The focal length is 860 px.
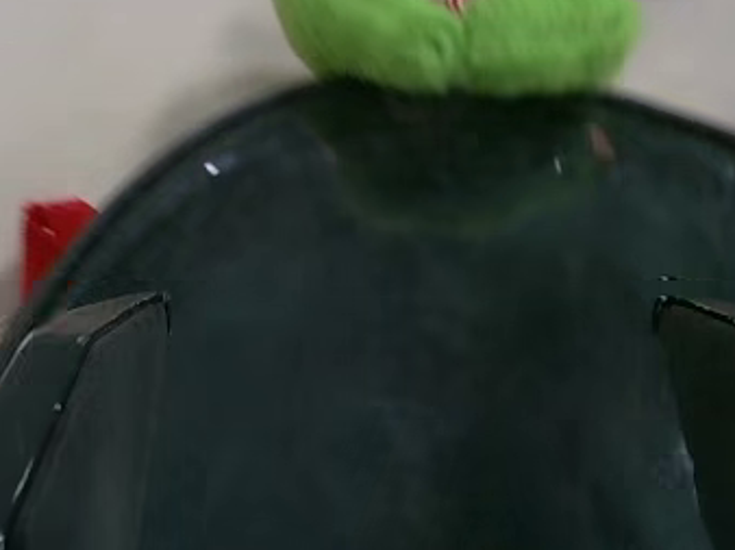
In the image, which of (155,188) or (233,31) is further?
(233,31)

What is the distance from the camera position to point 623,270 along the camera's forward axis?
0.551ft

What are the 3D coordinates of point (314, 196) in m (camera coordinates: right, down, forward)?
(-0.010, -0.015, 0.167)

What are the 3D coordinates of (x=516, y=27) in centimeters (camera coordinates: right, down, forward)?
(3.1, -5.2, 18.1)

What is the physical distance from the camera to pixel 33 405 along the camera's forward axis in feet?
0.22

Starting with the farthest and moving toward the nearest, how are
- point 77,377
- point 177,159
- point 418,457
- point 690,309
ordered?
1. point 177,159
2. point 418,457
3. point 690,309
4. point 77,377

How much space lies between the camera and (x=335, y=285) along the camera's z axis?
15.6 cm

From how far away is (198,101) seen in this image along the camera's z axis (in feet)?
0.62

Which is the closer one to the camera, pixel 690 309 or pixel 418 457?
pixel 690 309

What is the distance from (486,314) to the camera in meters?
0.16

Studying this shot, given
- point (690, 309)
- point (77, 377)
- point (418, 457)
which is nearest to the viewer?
point (77, 377)

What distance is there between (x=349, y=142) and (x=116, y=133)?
0.05 metres

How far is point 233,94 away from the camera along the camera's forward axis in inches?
7.48

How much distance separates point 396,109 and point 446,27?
2.0cm

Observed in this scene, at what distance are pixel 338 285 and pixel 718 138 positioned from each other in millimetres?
97

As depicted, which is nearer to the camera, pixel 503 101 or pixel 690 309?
pixel 690 309

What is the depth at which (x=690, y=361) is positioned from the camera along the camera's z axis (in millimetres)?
97

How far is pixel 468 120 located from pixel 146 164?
0.07 meters

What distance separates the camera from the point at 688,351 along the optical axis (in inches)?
3.84

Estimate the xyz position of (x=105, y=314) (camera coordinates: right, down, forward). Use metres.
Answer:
(-0.026, 0.004, 0.084)

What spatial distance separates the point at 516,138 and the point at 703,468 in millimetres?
101

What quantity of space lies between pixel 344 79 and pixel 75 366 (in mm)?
129

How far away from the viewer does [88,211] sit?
0.16m
